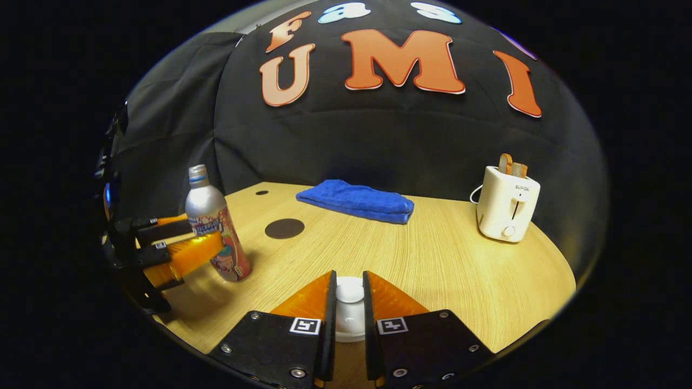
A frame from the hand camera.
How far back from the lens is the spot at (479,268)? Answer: 22 centimetres
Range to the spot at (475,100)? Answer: 32 centimetres
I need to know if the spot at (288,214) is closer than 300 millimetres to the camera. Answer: No
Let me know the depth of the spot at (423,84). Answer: 37 centimetres
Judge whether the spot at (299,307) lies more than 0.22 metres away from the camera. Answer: No
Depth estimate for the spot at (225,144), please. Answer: 78 centimetres
